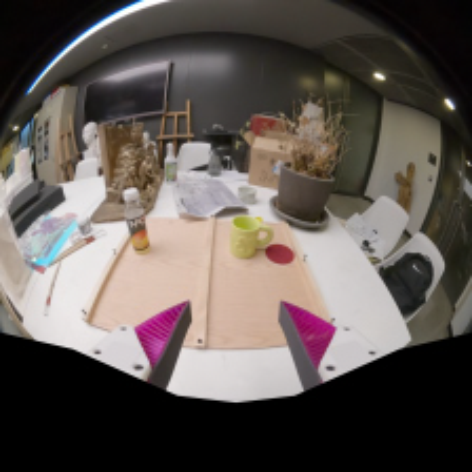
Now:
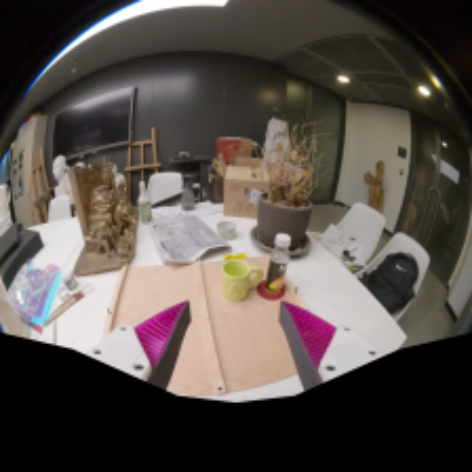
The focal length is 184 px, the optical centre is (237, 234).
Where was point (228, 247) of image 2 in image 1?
[245, 209]
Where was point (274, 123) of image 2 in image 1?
[310, 107]
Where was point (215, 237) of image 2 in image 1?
[235, 199]
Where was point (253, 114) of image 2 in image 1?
[290, 97]
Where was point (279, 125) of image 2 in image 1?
[314, 109]
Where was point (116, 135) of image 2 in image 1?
[151, 106]
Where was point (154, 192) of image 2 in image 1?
[185, 160]
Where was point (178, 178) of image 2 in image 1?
[208, 147]
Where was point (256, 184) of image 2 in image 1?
[281, 156]
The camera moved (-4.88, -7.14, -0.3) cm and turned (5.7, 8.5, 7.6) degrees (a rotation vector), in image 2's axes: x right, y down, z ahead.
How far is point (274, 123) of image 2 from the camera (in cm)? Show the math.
Match in image 1: (310, 107)
Lens distortion: too large to triangulate
Depth ~ 207.8 cm
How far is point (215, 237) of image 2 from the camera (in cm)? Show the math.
Match in image 1: (235, 199)
Lens distortion: small
With the camera's turn undone = (235, 199) rotated by (-5.7, -8.5, -7.6) degrees = (204, 220)
Parallax in y = 220 - 237 = -17 px
Pixels from centre = 220 - 234 = -14 px
Depth = (focal length * move down - pixels from centre * move ahead) / parallax = (184 * (-7.14) - (-14) * (-0.3)) / (-17) = (-1313.76 - 4.2) / (-17) = -1317.96 / (-17) = 77.5 cm
